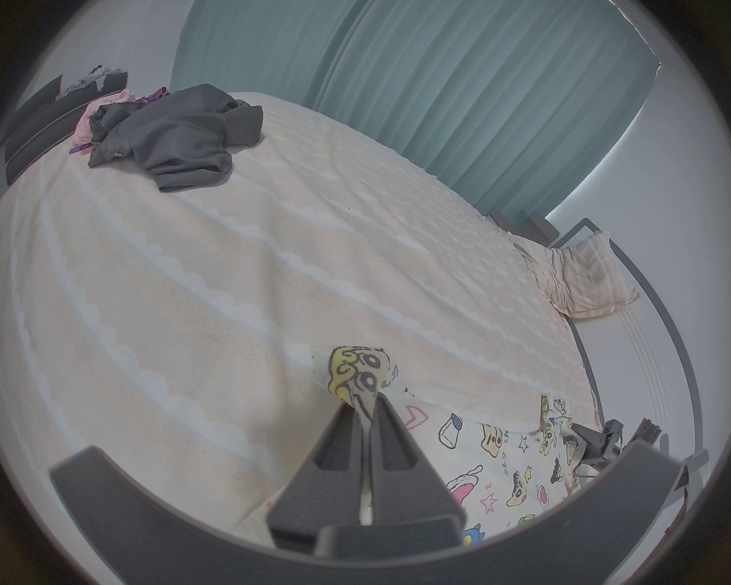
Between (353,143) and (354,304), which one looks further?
(353,143)

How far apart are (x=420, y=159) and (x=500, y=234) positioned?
0.676 m

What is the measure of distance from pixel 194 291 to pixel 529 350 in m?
0.502

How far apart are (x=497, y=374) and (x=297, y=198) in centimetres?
35.6

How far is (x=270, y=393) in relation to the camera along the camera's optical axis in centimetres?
11.0

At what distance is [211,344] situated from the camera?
0.110 meters

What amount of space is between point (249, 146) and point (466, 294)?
46.4 centimetres

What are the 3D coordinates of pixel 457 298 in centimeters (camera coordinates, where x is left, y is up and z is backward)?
(-13.7, -0.8, -27.6)

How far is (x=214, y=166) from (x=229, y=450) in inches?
11.53

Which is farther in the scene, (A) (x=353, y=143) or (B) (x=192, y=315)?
(A) (x=353, y=143)

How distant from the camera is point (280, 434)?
0.320ft

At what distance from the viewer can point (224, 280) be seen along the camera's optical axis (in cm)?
13.9

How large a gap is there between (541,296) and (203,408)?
0.927m

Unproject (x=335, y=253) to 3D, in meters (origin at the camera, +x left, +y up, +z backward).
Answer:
(0.031, 0.042, -0.209)

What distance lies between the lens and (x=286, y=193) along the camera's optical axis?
237 mm

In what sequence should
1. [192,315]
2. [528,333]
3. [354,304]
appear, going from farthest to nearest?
[528,333] → [354,304] → [192,315]

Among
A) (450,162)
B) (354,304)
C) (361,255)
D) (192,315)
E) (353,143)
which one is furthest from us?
(450,162)

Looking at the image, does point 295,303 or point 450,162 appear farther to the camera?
point 450,162

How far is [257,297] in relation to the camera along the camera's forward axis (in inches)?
5.67

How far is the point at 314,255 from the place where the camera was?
0.642ft

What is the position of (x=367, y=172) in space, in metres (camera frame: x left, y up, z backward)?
(-0.007, 0.290, -0.431)

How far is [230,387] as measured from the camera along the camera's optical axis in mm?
102

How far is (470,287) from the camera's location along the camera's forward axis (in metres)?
0.322
